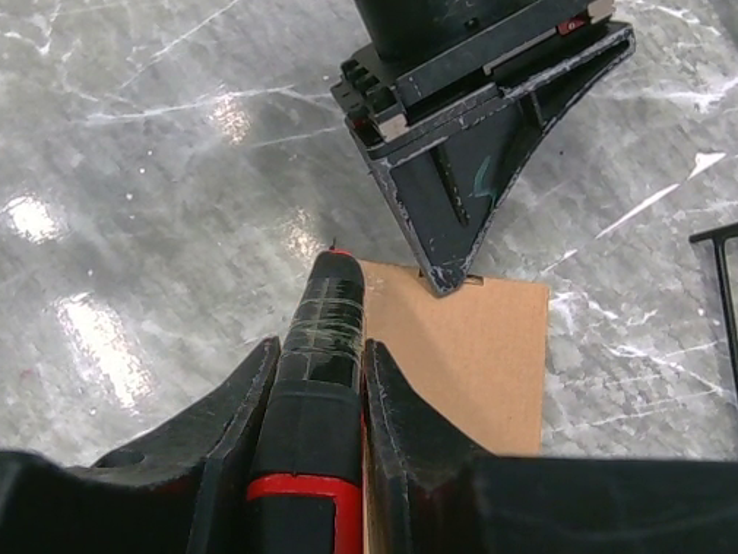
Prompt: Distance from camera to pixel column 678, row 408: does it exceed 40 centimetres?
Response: nope

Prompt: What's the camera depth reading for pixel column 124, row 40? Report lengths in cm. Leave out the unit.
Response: 31.0

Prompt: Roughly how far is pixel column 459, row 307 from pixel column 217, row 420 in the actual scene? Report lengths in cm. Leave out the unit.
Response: 18.2

